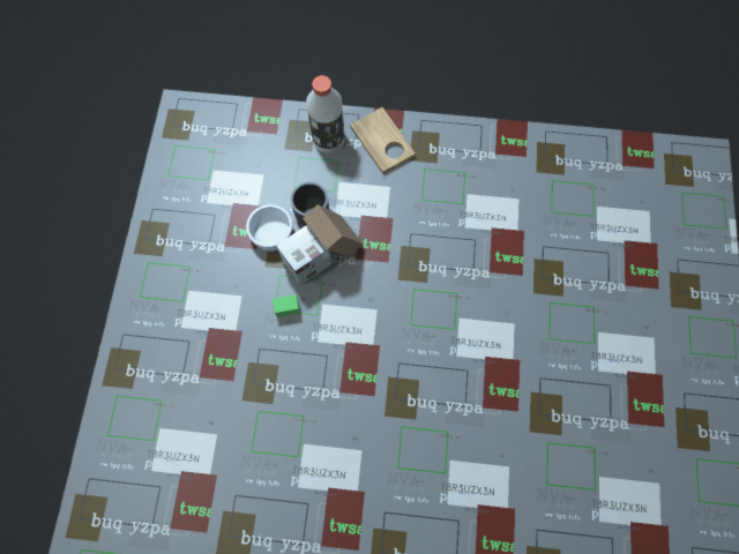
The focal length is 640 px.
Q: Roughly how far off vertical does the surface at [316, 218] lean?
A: 67 deg.
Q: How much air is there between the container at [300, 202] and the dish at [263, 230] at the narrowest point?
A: 1.0 cm.
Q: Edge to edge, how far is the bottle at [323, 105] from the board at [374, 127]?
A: 1.6 cm.
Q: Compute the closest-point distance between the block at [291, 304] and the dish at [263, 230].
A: 9.0 cm.
